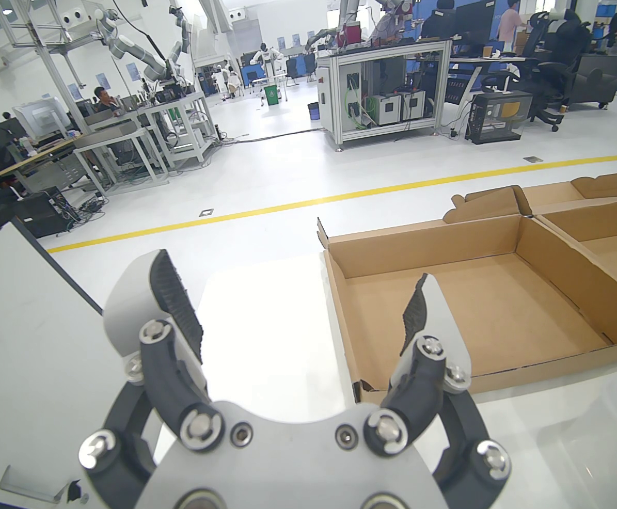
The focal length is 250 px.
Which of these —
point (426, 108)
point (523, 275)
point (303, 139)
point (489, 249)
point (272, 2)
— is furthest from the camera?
point (272, 2)

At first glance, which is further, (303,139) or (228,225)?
(303,139)

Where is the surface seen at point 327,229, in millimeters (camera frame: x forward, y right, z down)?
(1781, 135, -177)

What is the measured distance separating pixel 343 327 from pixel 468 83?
342.4 cm

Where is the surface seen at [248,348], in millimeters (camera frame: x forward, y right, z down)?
(345, -86, 135)

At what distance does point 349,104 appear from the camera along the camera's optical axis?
108.64 inches

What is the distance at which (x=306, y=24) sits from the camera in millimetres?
5514

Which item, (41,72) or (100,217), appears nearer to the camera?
(100,217)

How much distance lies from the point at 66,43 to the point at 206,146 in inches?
90.58

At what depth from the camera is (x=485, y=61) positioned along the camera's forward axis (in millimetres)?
2308

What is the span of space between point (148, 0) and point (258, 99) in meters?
2.968

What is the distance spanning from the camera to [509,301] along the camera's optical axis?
343mm

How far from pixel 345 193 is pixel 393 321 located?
190.8 centimetres

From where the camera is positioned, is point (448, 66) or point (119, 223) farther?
point (448, 66)

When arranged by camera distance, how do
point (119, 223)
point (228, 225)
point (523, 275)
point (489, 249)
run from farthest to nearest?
point (119, 223)
point (228, 225)
point (489, 249)
point (523, 275)

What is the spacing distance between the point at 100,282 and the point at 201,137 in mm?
2642

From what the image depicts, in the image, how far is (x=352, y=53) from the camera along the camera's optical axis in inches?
95.39

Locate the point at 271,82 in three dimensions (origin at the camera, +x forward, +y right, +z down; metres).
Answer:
(6.526, -0.972, -4.591)

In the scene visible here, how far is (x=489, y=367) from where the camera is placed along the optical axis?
27.8 cm

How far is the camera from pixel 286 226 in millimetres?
1872

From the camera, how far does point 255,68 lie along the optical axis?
245.52 inches

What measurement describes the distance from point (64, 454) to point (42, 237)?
3.208 metres

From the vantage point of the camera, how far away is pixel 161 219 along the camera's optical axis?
89.10 inches
